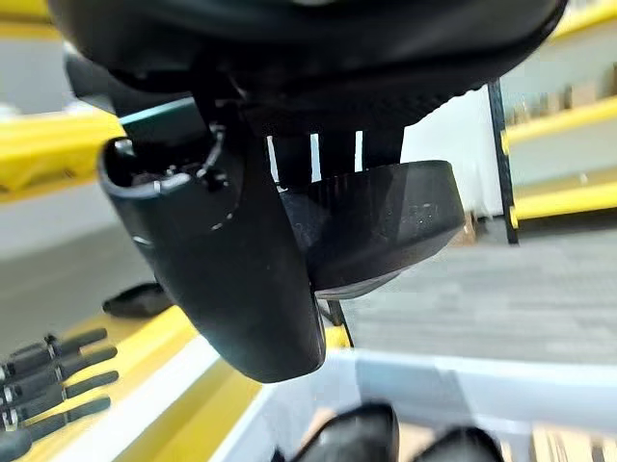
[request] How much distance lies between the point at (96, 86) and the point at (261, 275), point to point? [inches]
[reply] about 1.8in
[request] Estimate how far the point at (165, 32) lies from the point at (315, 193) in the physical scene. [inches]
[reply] about 2.1in
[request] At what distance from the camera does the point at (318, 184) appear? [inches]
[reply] about 3.4in
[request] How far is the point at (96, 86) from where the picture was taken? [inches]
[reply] about 2.0in
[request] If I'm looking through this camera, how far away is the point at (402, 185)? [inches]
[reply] about 3.6in
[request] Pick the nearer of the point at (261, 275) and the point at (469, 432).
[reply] the point at (261, 275)
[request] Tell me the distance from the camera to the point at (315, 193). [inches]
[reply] about 3.3in
